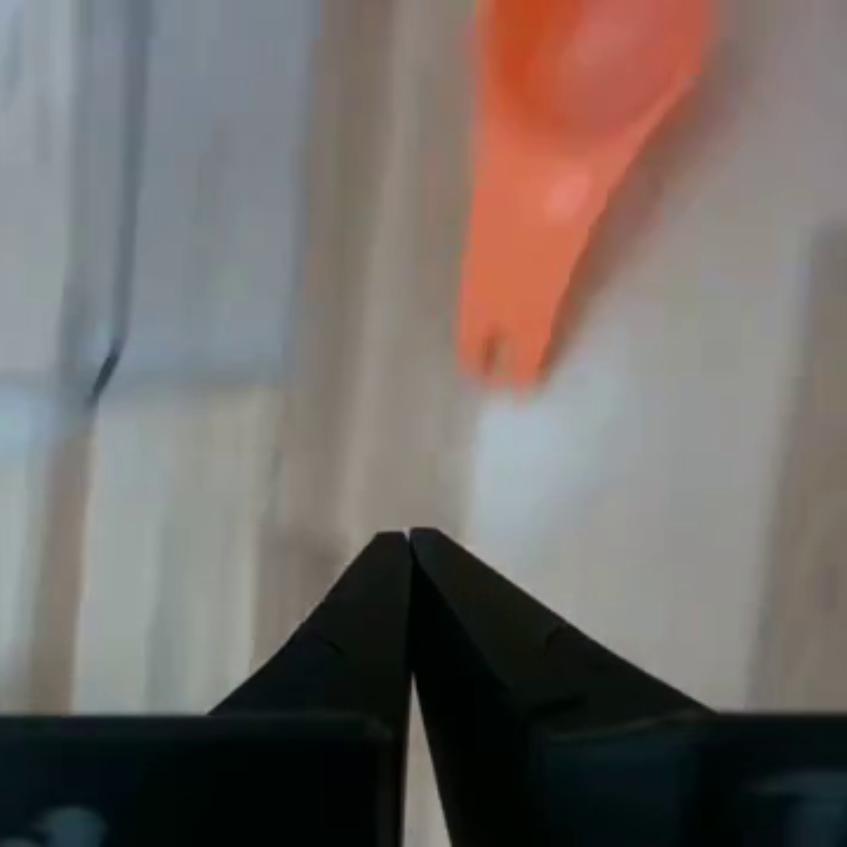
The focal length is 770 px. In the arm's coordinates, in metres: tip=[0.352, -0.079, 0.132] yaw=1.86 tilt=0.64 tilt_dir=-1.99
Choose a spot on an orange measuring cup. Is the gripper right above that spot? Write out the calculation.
Orange measuring cup: at (594, 62)
Where the gripper would land: (593, 512)
Gap right in the picture ~ 0.005 m
Gap up in the picture ~ 0.136 m
Picture right, in the arm's axes = (cos(yaw), sin(yaw)) = (cos(1.86), sin(1.86)) = (-0.285, 0.958)
Picture up, in the arm's axes = (-sin(yaw), cos(yaw)) = (-0.958, -0.285)
Move = gap right * picture right + gap up * picture up = 0.005 * (-0.285, 0.958) + 0.136 * (-0.958, -0.285) = (-0.132, -0.034) m
Target = tip + move = (0.352, -0.079) + (-0.132, -0.034) = (0.220, -0.113) m
Distance to move = sqrt((-0.132)**2 + (-0.034)**2) = 0.136 m
Lined up (within 0.02 m)? 0.136 >= 0.02, so no
